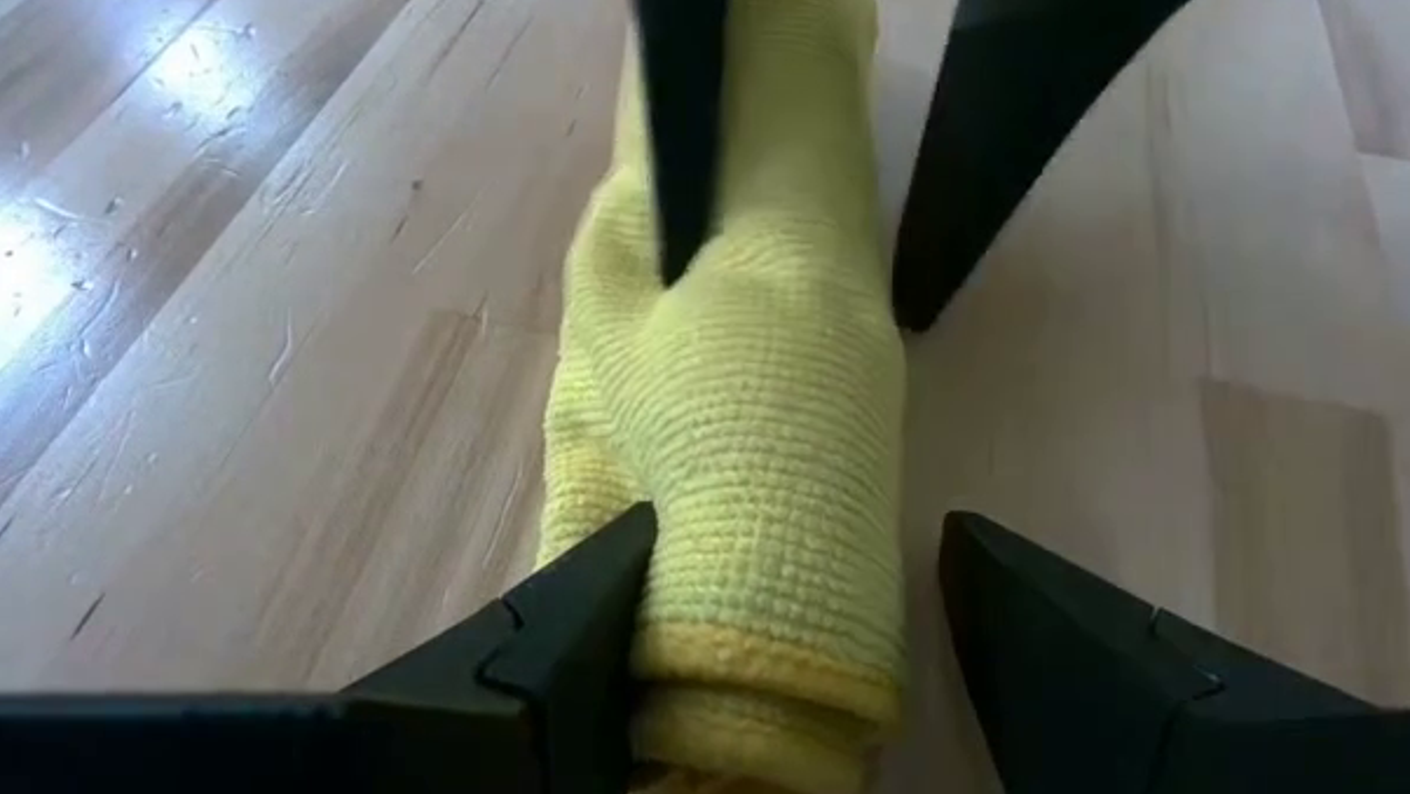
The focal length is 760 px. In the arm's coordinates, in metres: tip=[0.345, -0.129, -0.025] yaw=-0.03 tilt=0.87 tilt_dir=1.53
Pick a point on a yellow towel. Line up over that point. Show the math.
Yellow towel: pixel (724, 411)
Going straight down, the gripper lands at: (819, 549)
Error right in the image ≈ -0.013 m
Error up in the image ≈ 0.012 m
Image right, in the arm's axes = (cos(yaw), sin(yaw)) = (cos(-0.03), sin(-0.03)) = (1.000, -0.030)
Image up, in the arm's axes = (-sin(yaw), cos(yaw)) = (0.030, 1.000)
Move = error right × image right + error up × image up = -0.013 × (1.000, -0.030) + 0.012 × (0.030, 1.000) = (-0.013, 0.012) m
New position = tip + move = (0.345, -0.129) + (-0.013, 0.012) = (0.332, -0.117) m
Length of the move = √((-0.013)² + 0.012²) = 0.018 m
Lined up already (within 0.02 m)? 0.018 < 0.02, so yes
